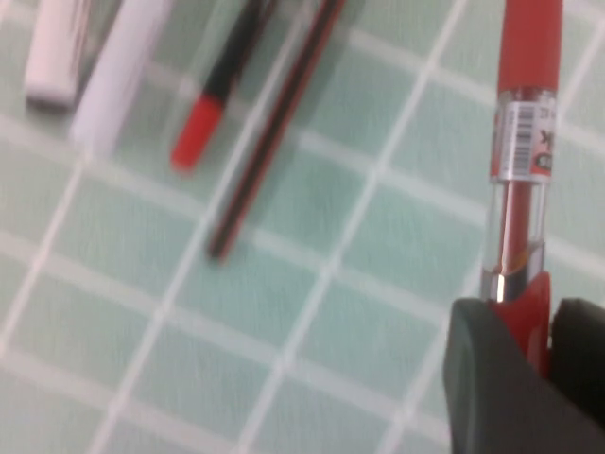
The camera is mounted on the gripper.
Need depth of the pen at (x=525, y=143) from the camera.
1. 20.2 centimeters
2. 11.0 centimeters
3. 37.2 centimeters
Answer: 2.
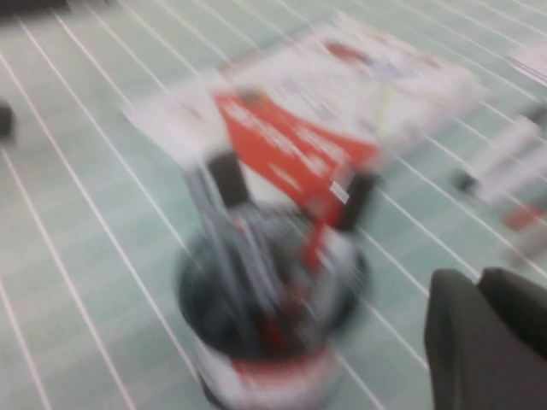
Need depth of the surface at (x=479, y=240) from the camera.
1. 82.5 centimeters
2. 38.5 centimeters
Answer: 2.
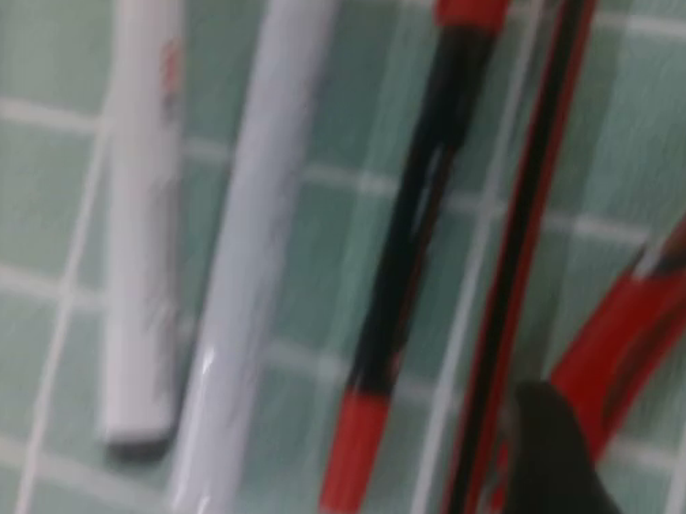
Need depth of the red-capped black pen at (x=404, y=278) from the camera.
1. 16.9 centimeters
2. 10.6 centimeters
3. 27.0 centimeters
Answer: 1.
